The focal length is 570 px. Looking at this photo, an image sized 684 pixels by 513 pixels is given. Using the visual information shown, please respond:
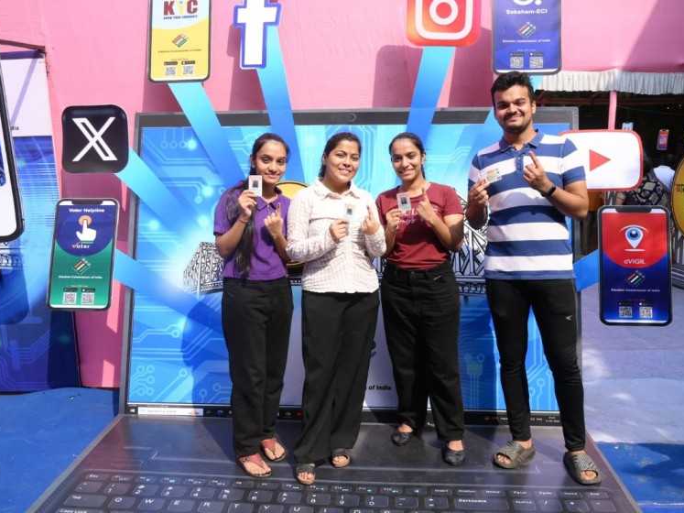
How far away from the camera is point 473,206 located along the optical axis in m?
2.53

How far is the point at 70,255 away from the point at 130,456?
1.19 meters

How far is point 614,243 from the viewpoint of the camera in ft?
9.57

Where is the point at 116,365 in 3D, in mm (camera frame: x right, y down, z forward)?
(-1540, 743, 3901)

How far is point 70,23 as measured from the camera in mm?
3626

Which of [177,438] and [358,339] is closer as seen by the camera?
[358,339]

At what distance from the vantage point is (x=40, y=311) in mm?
3835

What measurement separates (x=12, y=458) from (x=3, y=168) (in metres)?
1.51

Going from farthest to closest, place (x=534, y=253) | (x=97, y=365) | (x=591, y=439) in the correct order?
(x=97, y=365), (x=591, y=439), (x=534, y=253)

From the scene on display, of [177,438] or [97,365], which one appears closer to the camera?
[177,438]

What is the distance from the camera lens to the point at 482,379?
3.24 m

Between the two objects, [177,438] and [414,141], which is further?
[177,438]

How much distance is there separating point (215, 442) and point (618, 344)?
3.47 metres

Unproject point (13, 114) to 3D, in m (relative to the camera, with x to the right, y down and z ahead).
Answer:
(-2.10, -0.91, 3.66)

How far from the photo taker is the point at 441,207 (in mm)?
2632

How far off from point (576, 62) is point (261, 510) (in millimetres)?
3371

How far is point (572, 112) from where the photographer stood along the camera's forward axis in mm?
3183

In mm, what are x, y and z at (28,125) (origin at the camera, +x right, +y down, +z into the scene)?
(-2013, -839, 3673)

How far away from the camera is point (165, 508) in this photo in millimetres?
2470

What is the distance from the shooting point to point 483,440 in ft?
9.96

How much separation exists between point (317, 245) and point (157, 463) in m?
1.41

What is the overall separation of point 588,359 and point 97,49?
415 cm

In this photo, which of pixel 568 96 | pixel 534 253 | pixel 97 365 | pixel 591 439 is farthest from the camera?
pixel 568 96
